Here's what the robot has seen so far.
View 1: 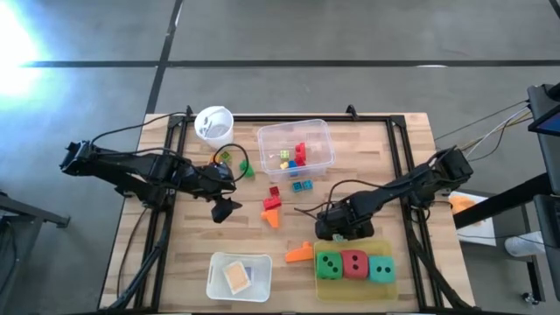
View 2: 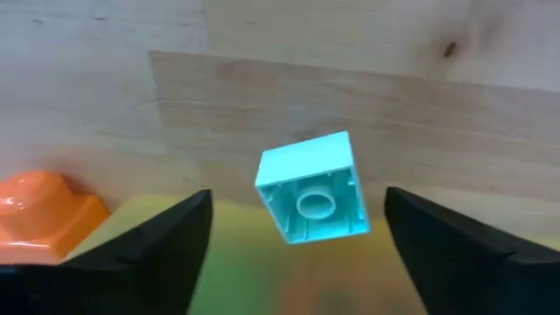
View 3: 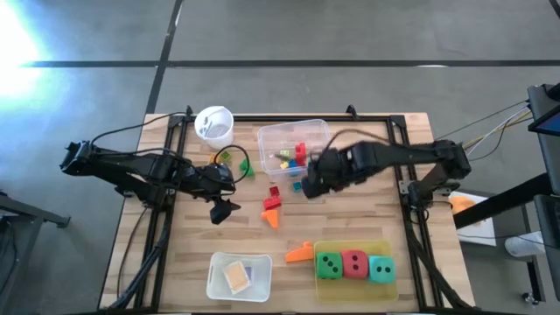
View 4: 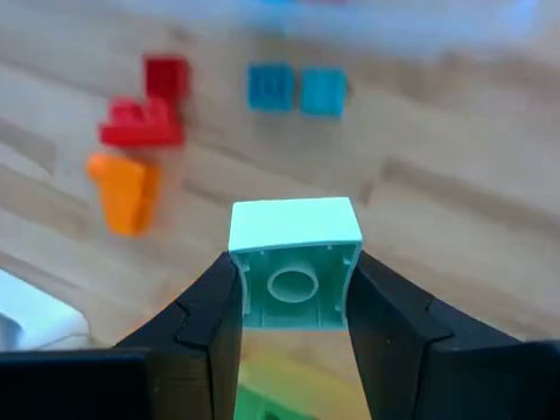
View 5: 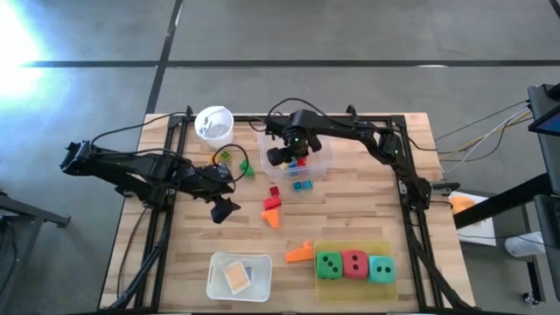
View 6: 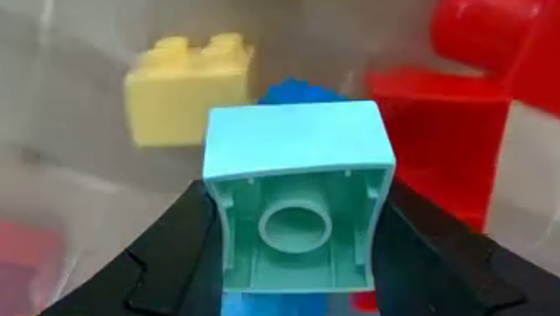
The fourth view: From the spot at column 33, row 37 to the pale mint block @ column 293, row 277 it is 377 mm.
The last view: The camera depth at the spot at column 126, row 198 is 191 mm.
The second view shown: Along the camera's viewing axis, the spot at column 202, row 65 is 93 mm out.
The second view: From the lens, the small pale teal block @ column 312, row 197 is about 99 mm away.
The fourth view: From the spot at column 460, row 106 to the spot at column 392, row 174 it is 70 mm.
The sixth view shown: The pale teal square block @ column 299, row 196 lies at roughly 96 mm from the camera.
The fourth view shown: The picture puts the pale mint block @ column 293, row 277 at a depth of 99 mm.
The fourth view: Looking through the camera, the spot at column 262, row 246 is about 93 mm away.
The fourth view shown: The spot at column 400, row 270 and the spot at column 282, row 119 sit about 157 mm from each other.
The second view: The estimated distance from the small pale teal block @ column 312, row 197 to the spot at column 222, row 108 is 44 mm.
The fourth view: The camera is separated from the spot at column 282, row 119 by 314 mm.
